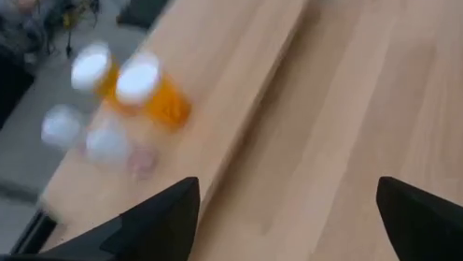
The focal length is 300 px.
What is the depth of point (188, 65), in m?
0.358
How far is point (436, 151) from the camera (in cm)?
27.7
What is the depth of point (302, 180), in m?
0.303
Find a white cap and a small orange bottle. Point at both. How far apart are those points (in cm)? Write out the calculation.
White cap: pixel (92, 62), depth ~ 30.6 cm
Small orange bottle: pixel (148, 92), depth ~ 26.5 cm
Offset across the image ~ 8.2 cm
Depth offset = 30.6 - 26.5 = 4.1 cm
Straight-line distance = sqrt(offset across the image**2 + depth offset**2) = sqrt(8.2**2 + 4.1**2) = 9.2 cm
